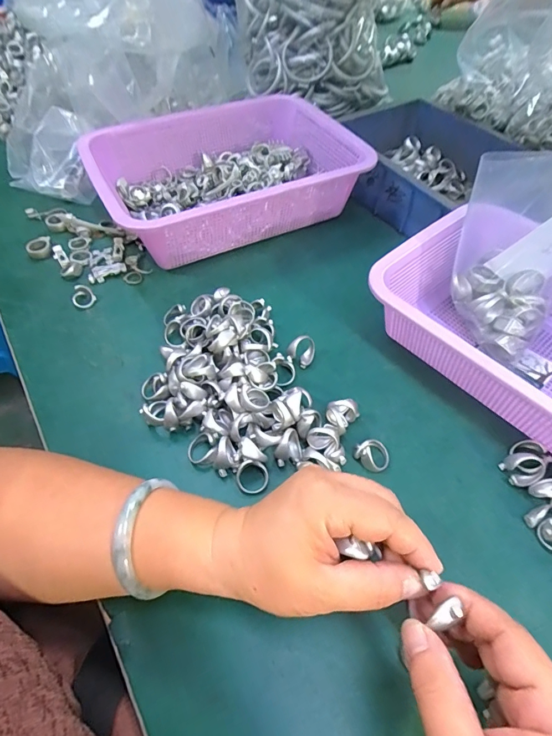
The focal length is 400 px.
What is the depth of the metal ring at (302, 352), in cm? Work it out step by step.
Edges: (303, 335), (302, 369)
Actual size ≈ 3.2 cm
Size in the image = sqrt((303 - 302)^2 + (369 - 335)^2) = 34 px
Distance = focal length * actual size / size in the image = 400 * 3.2 / 34 = 37.6 cm
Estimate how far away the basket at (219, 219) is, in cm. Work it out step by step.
Edges: (111, 219), (362, 140)
Actual size ≈ 32.6 cm
Size in the image = sqrt((362 - 111)^2 + (219 - 140)^2) = 263 px
Distance = focal length * actual size / size in the image = 400 * 32.6 / 263 = 49.6 cm
